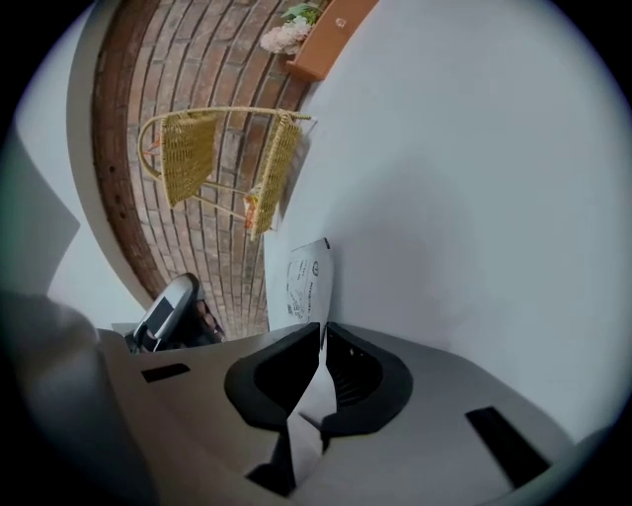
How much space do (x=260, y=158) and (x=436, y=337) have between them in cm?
52.8

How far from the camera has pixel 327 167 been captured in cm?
14.7

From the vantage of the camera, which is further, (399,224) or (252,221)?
(252,221)

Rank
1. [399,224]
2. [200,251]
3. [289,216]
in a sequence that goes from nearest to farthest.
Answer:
[399,224] < [289,216] < [200,251]

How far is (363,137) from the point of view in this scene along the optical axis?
0.319ft

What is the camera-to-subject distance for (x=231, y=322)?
1.14 meters

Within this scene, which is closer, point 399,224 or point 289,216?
point 399,224

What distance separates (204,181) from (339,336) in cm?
37.8

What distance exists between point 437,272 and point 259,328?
1700 mm

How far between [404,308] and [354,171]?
100 millimetres

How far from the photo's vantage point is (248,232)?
57.1cm

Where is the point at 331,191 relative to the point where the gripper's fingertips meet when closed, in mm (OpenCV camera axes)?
(14, -109, 27)

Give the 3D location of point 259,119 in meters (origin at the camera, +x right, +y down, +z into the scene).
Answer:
(-0.177, -0.364, 0.311)

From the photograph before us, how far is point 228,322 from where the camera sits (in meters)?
1.12

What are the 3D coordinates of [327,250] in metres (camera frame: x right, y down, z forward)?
(0.003, -0.001, 0.117)

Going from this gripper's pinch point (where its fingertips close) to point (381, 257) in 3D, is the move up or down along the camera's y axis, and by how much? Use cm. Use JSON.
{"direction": "up", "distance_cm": 5.0}

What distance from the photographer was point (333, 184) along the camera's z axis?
132mm

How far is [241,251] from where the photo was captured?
0.63 m

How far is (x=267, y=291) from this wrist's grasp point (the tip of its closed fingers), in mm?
329

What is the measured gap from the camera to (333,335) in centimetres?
9.2

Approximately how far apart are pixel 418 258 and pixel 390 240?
0.02m

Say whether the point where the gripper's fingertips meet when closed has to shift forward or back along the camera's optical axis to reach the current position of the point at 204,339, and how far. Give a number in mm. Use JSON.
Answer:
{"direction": "forward", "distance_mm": 36}

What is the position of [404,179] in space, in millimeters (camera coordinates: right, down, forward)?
(42, -38, 68)

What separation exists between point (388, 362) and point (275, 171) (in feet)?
0.77

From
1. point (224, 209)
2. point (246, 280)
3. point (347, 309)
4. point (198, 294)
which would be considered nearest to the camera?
point (347, 309)

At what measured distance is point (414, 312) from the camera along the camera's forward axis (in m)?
0.06

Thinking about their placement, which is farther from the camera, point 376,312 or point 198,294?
point 198,294
